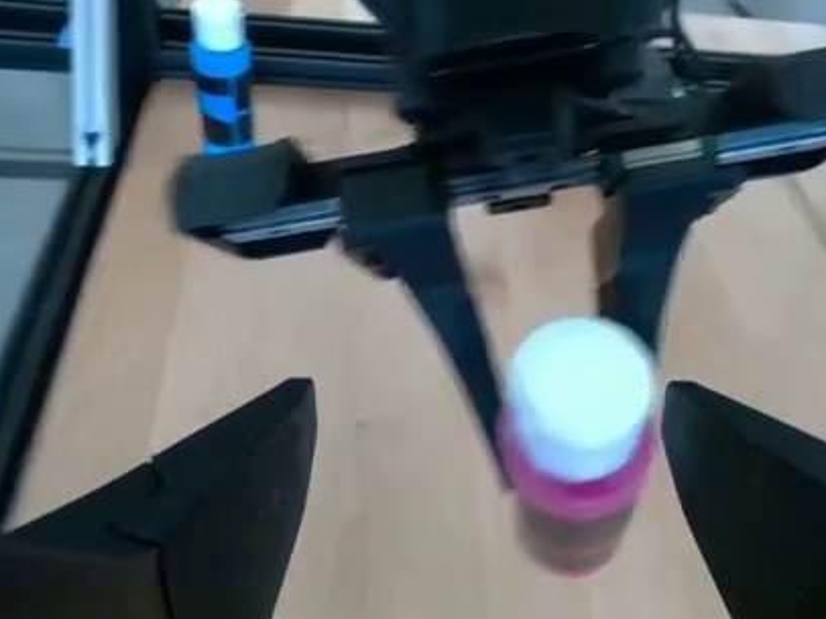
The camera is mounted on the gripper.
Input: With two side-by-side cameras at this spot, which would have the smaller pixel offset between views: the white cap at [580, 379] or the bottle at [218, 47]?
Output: The bottle
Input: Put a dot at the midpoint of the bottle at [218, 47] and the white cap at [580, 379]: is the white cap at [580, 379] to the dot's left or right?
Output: Right
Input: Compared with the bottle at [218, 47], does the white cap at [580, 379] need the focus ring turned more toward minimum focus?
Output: Yes
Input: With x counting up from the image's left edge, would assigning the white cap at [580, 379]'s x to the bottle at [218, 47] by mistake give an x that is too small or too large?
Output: Too large
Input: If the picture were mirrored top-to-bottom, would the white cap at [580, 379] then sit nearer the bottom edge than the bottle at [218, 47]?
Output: No
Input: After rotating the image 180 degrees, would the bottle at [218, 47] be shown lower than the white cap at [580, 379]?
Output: Yes
